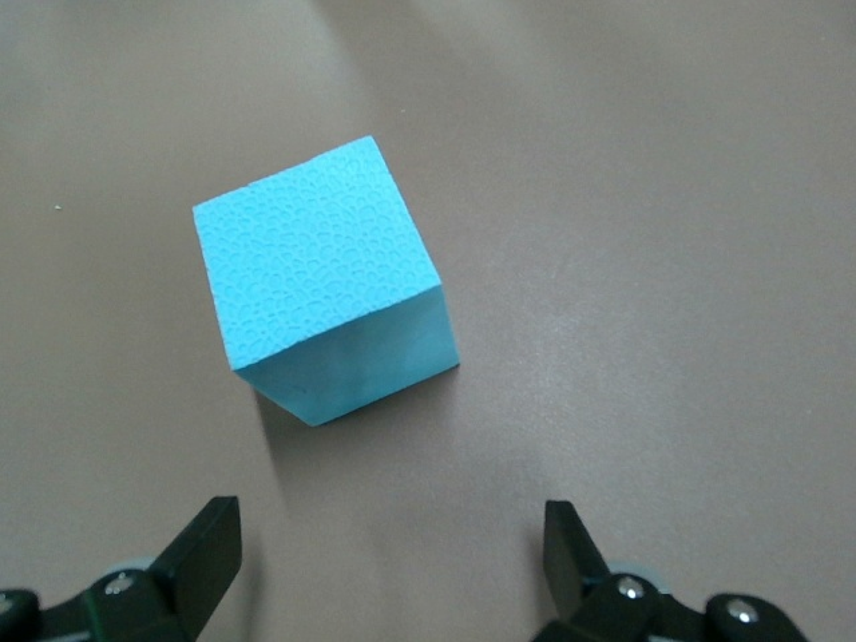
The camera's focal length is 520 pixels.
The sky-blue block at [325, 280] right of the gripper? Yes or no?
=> no
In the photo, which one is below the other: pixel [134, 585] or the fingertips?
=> pixel [134, 585]
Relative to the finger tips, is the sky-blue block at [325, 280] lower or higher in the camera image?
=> higher
